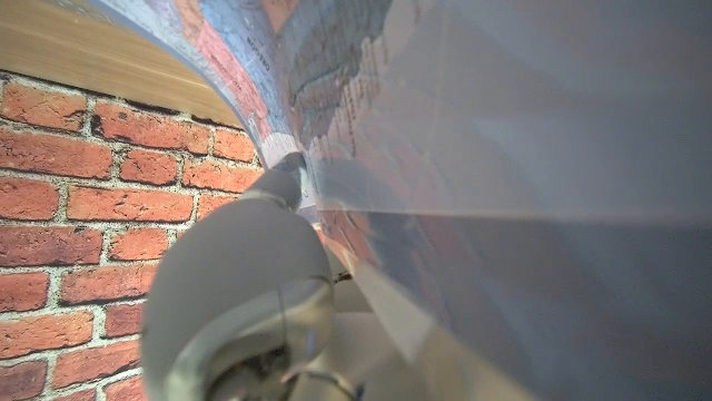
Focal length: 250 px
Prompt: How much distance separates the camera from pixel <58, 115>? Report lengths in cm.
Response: Depth: 41.0cm.

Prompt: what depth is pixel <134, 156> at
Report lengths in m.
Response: Estimated at 0.469m.

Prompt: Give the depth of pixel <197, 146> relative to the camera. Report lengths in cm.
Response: Its depth is about 53.3cm.

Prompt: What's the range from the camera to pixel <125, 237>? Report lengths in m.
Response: 0.465m or so.

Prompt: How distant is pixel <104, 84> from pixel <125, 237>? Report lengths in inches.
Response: Around 9.7in.

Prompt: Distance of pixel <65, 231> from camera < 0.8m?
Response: yes

